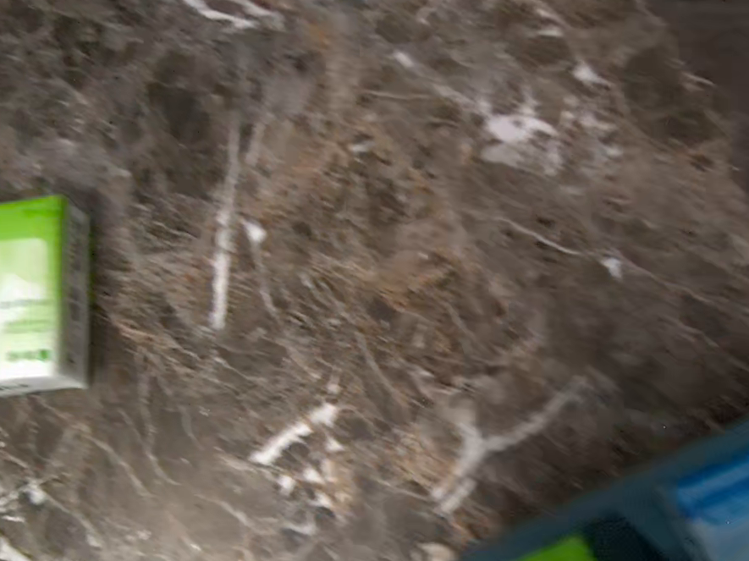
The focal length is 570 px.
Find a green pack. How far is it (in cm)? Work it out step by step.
Position in the image: (18, 247)
Edge pixels: (13, 392), (16, 201)
Size in pixels = sqrt((16 - 13)^2 + (392 - 201)^2) = 191 px
True size: about 7.3 cm
Depth = focal length * true size / size in pixels = 570 * 7.3 / 191 = 21.8 cm
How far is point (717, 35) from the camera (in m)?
0.22
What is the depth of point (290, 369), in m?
0.23
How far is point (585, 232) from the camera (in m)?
0.22
